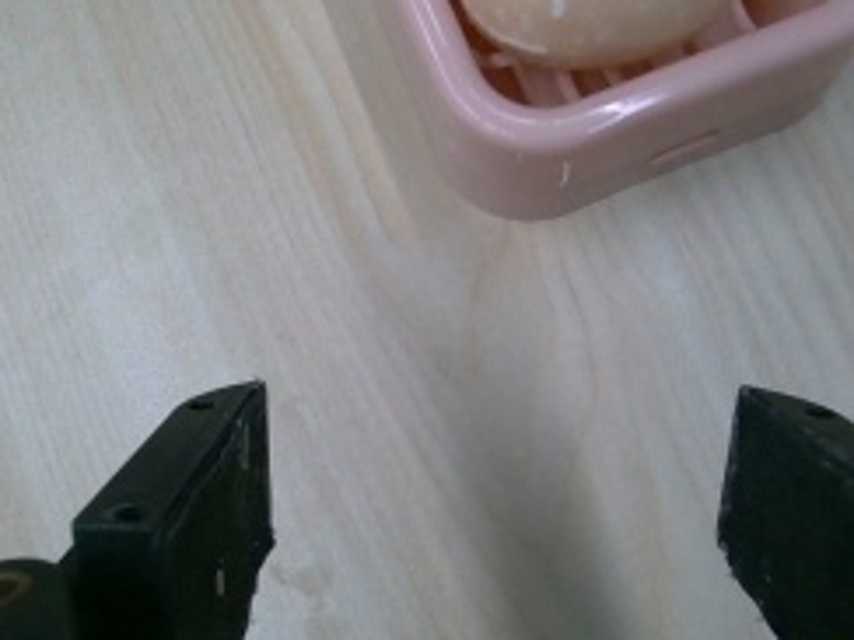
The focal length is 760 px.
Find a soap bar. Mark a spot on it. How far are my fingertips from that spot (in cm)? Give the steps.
Where the fingertips would meet: pixel (482, 421), depth: about 11.2 cm
Soap bar: pixel (575, 12), depth: about 12.4 cm
Forward = object depth - fingertip depth = 12.4 - 11.2 = 1.2 cm
Right of the fingertips: about 1.6 cm
Down from the fingertips: about -6.6 cm
Straight-line distance = sqrt(forward^2 + right^2 + down^2) = sqrt(1.2^2 + 1.6^2 + (-6.6)^2) = 6.9 cm
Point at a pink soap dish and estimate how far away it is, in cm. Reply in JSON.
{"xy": [551, 138], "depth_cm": 12.8}
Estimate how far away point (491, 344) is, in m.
0.16
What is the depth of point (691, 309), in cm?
15.5
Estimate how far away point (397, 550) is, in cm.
15.5
